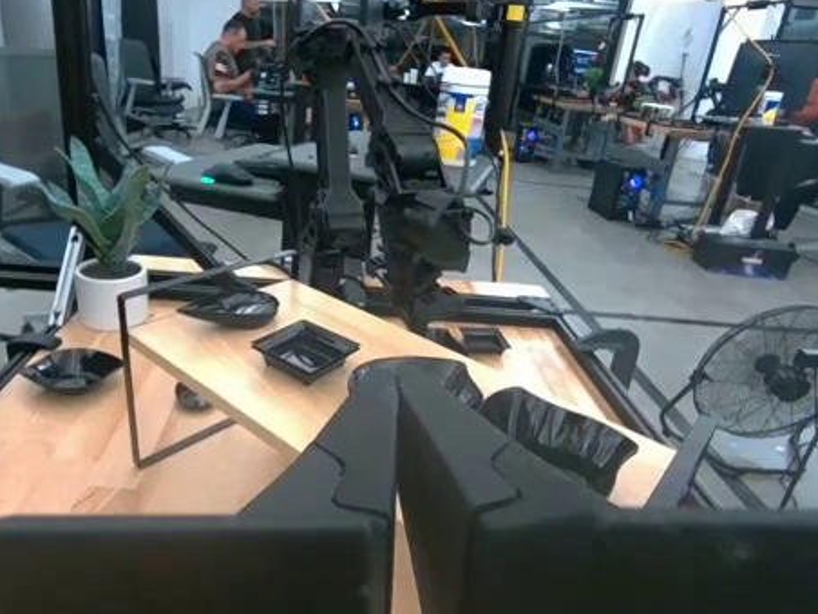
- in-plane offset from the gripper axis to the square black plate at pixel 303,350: Left by 4 centimeters and down by 15 centimeters.
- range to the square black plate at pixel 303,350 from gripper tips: 35 centimeters.
